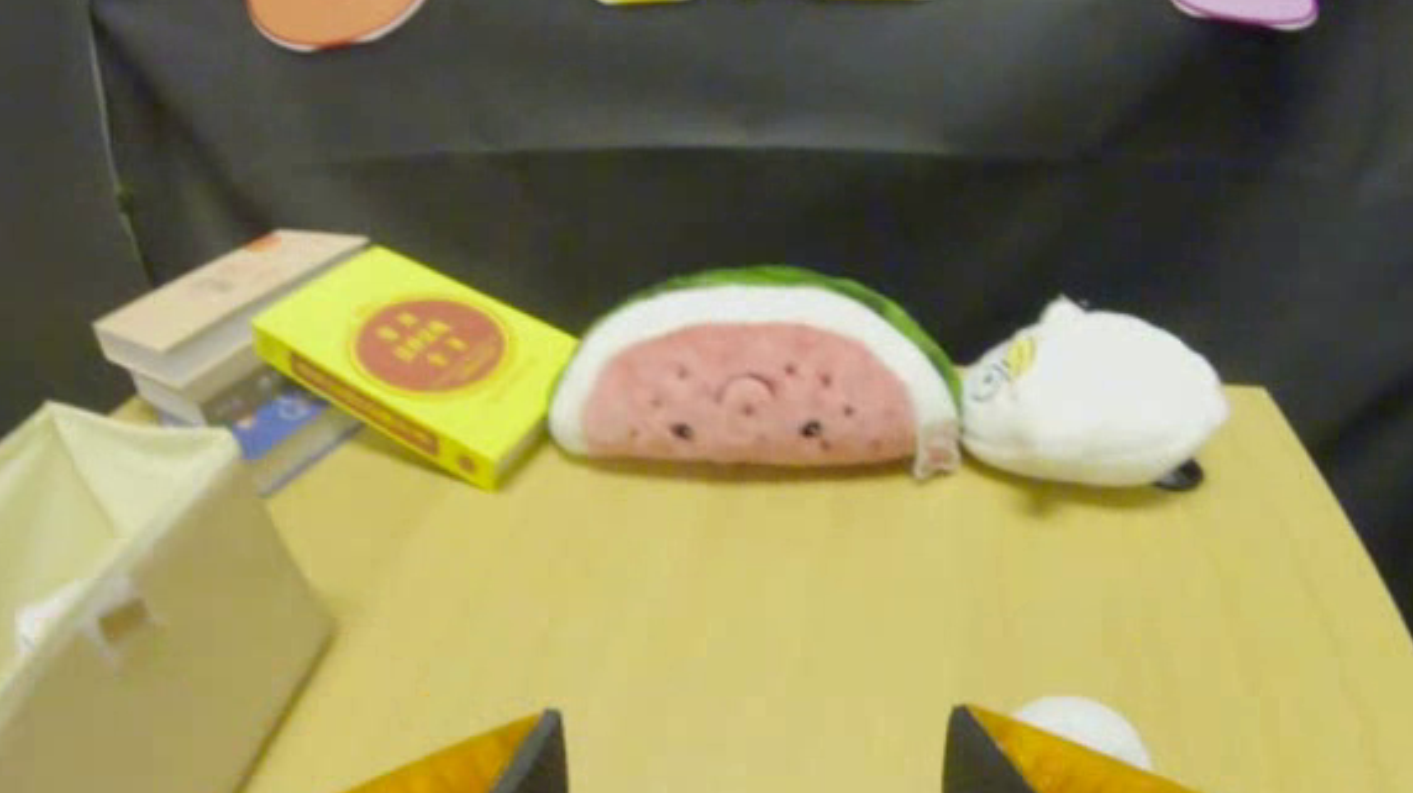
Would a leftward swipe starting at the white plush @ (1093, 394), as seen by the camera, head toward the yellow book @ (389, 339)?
yes
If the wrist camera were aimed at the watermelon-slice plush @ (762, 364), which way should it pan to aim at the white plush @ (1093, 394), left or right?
right
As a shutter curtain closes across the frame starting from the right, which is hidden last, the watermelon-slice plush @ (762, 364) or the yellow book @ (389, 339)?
the yellow book
